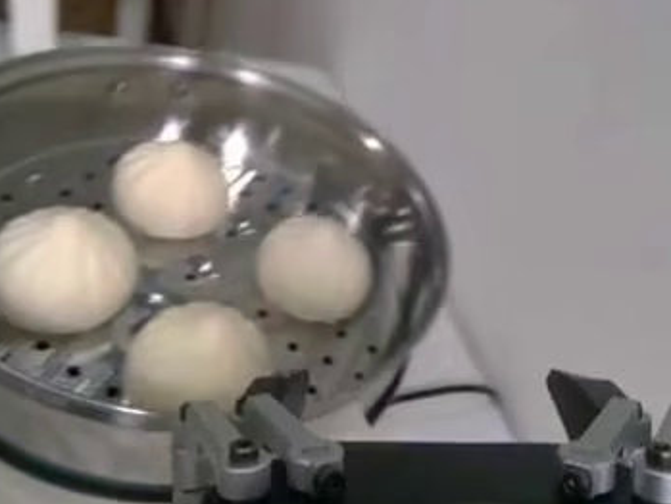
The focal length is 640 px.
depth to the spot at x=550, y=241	55.3 cm
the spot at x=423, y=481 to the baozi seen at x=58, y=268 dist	25.9 cm
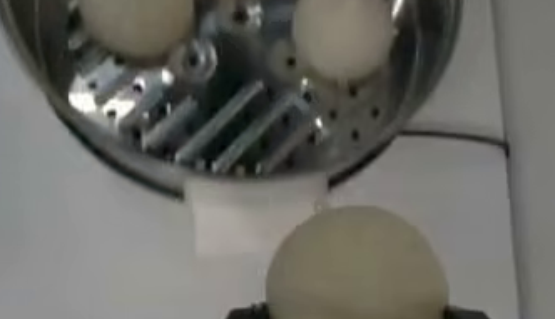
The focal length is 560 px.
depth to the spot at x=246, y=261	51.4 cm
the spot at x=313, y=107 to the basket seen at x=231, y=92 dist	6.1 cm
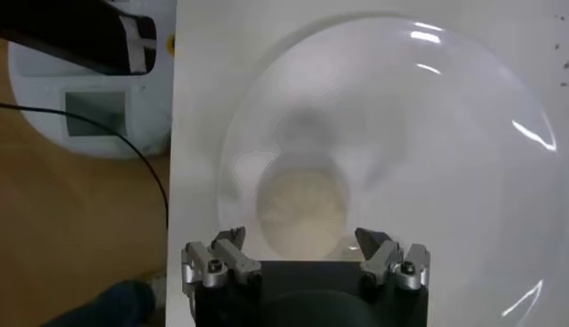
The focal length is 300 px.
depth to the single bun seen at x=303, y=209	27.4 cm
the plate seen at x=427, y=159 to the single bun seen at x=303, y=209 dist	13.0 cm
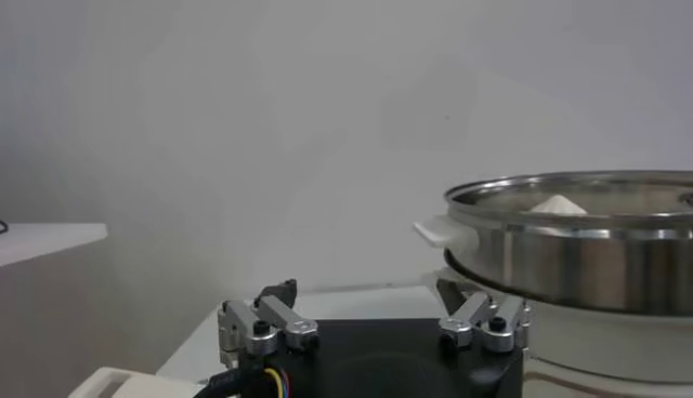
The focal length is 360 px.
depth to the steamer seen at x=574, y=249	27.2 cm
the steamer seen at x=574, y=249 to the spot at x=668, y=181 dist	26.7 cm
